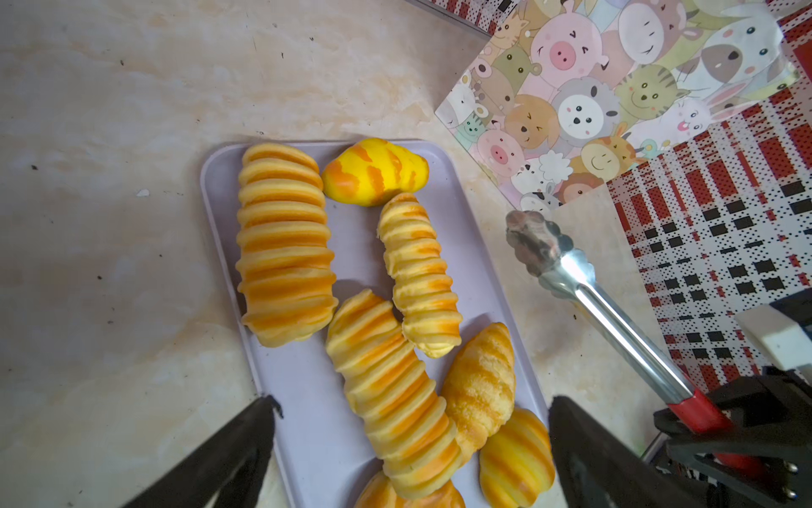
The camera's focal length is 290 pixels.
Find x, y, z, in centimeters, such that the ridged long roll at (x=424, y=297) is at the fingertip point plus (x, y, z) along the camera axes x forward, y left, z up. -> [14.2, -1.1, 1.5]
